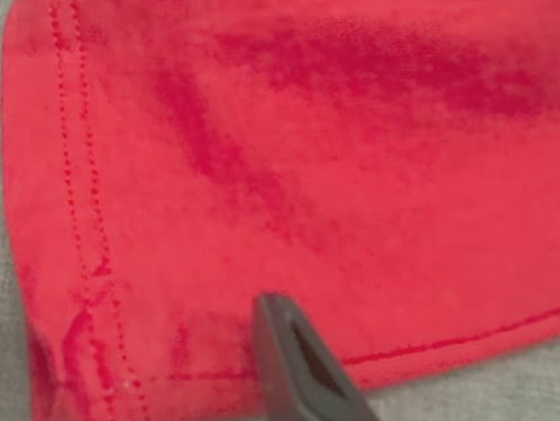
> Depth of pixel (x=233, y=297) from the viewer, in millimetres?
113
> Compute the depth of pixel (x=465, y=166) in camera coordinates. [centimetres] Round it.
15
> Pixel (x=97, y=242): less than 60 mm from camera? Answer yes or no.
No.
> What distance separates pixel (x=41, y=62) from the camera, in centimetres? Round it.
13
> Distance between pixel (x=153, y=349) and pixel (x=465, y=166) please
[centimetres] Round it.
8
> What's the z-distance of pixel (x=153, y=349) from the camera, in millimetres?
100
